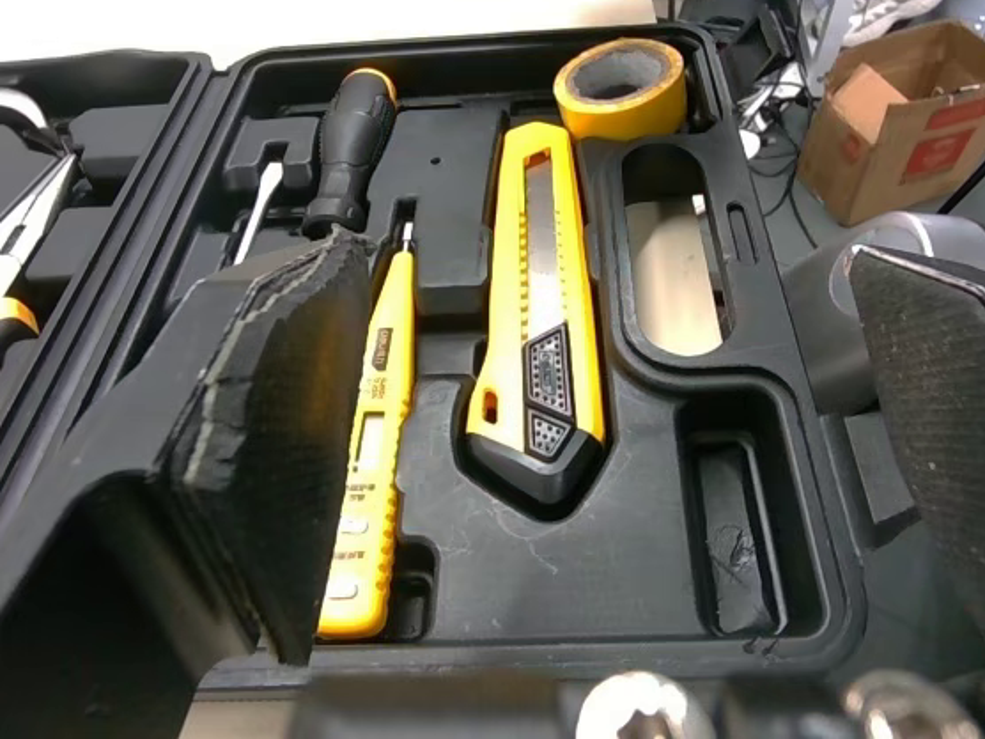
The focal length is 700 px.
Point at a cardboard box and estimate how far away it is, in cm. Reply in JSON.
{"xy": [915, 110], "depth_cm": 119.4}
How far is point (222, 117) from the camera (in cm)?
24.1
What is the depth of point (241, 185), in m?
0.227
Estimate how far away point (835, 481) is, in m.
0.149
